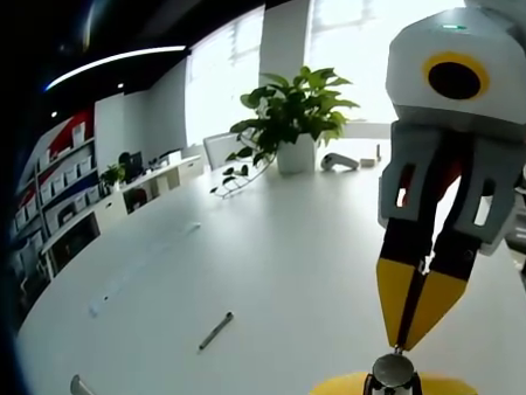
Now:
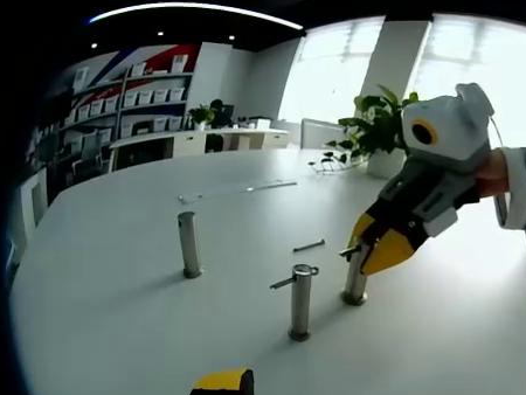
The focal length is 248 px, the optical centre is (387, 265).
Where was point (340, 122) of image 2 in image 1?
[232, 130]
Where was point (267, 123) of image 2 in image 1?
[177, 155]
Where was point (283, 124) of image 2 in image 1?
[193, 149]
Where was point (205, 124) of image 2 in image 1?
[119, 183]
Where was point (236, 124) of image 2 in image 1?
[149, 169]
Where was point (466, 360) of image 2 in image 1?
out of view
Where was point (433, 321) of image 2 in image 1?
hidden
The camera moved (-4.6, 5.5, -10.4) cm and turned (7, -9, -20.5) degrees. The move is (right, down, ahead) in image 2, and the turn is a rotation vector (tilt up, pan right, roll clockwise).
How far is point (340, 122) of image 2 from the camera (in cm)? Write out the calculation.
Match in image 1: (232, 130)
Lens distortion: too large to triangulate
Depth by eye: about 79.4 cm
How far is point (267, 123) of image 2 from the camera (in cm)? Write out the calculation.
Match in image 1: (177, 155)
Lens distortion: too large to triangulate
Depth by eye: about 305.6 cm
